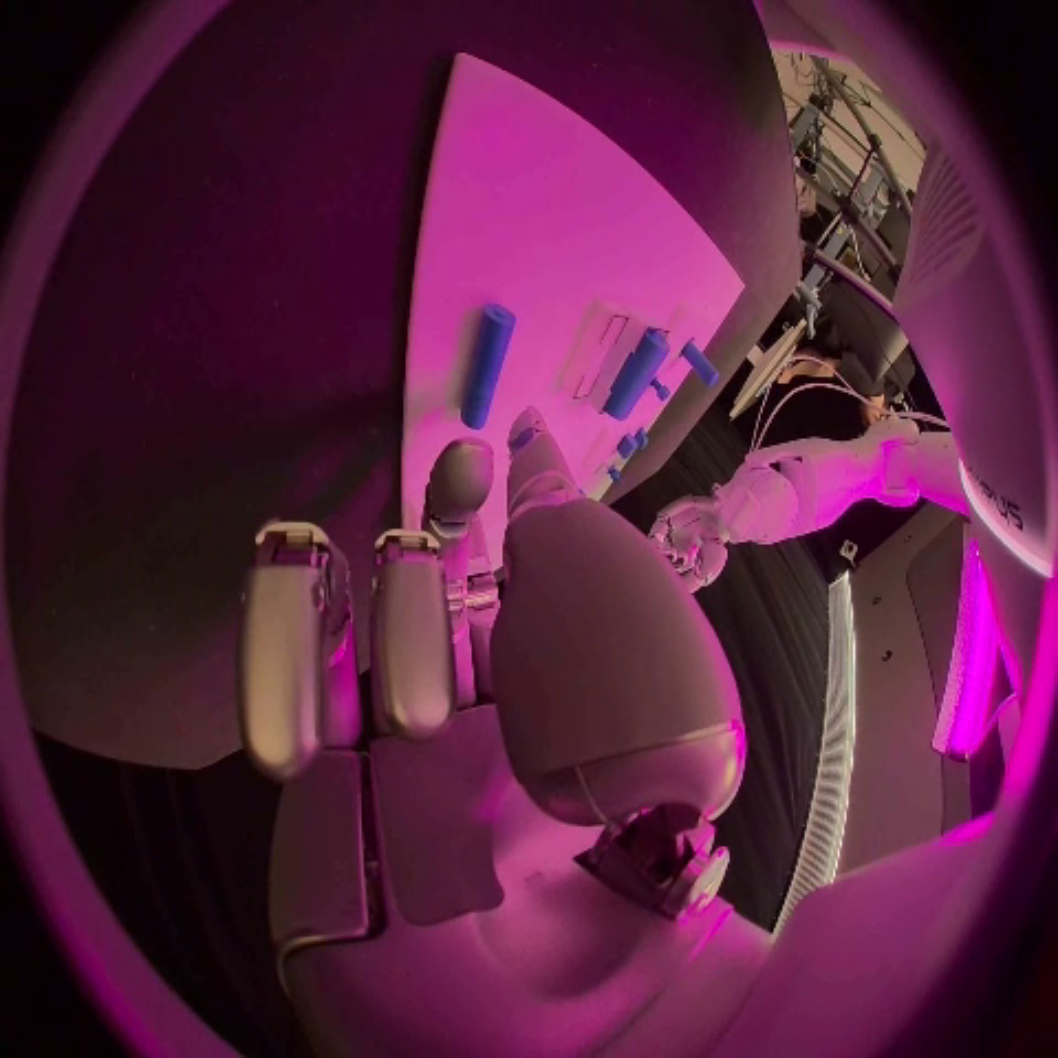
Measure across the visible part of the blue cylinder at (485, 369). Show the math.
True size ≈ 4.8 cm
Edge pixels: (471, 425), (501, 308)
Apparent size = sqrt((501 - 471)^2 + (425 - 308)^2) = 121 px
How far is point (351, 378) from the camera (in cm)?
10.0
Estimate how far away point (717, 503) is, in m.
0.42
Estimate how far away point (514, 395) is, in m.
0.17
